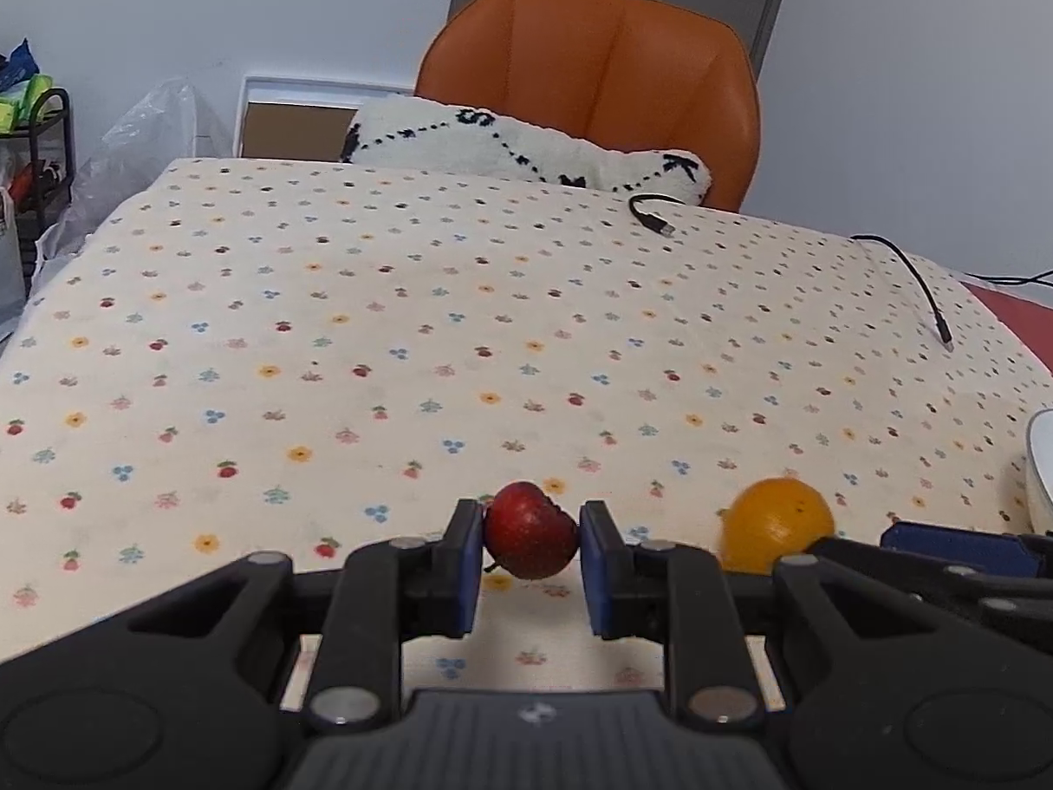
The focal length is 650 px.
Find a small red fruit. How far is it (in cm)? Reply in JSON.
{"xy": [529, 540], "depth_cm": 14.1}
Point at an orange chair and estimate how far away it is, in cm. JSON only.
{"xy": [594, 70], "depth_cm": 86.5}
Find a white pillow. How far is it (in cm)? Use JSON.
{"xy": [525, 148], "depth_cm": 79.5}
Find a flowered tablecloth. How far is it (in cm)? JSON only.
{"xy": [369, 348], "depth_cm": 26.8}
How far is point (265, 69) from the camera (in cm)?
140.6
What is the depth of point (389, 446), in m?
0.225
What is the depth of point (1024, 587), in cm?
11.1
